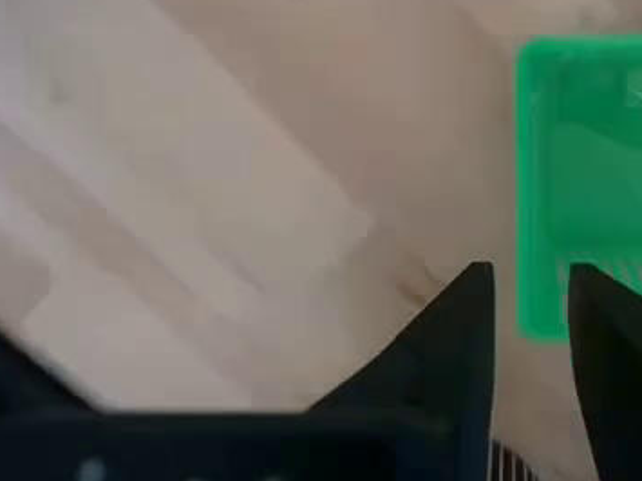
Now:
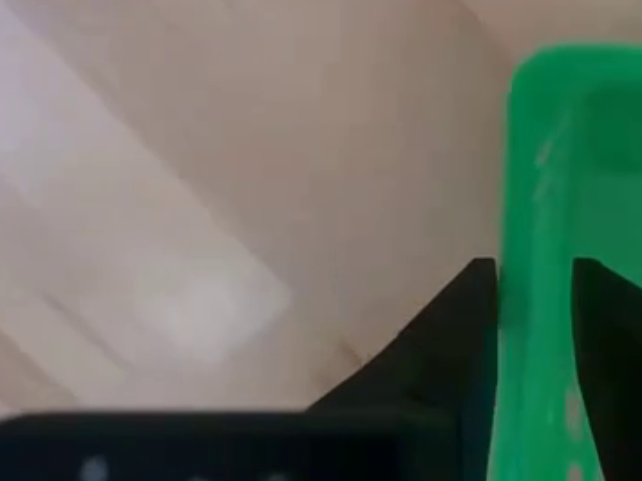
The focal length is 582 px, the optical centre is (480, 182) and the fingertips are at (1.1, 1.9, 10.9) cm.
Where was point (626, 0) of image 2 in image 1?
[569, 20]
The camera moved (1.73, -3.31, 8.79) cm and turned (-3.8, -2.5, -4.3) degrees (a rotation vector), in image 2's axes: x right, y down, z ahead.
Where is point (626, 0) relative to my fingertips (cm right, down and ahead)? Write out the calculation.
Same point in image 1: (569, 20)
Lens distortion: small, but there's too little parallax to triangulate reliably
Depth by eye ≈ 12.1 cm
Right of the camera = (x − centre x) × depth ÷ focal length = (626 − 480) × 12.1 ÷ 582 = 3.0 cm
Down from the camera = (y − centre y) × depth ÷ focal length = (0 − 182) × 12.1 ÷ 582 = -3.8 cm
From the fingertips = (right, down, depth) − fingertips = (3.0, -3.8, 12.1) − (1.1, 1.9, 10.9) = (1.9, -5.7, 1.2) cm
Between the fingers? no
